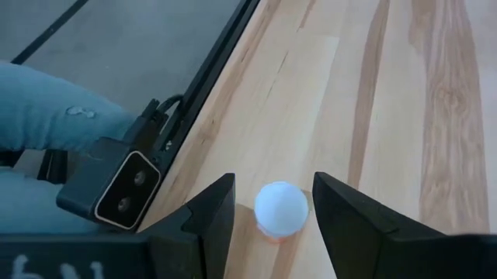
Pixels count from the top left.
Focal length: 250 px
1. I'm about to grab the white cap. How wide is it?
approximately 2.6 centimetres
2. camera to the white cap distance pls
approximately 12.2 centimetres
